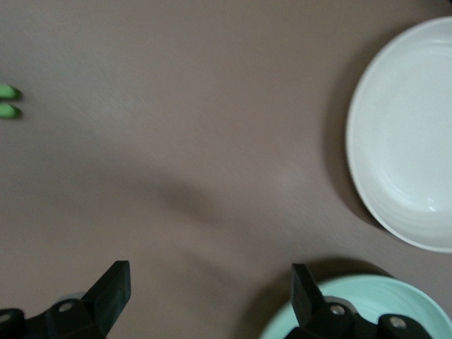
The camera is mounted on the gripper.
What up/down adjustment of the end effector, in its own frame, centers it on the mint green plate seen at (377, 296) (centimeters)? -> 6.0 down
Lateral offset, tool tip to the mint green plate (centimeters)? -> 14.9 to the right
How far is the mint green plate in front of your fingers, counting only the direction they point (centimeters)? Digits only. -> 8.3
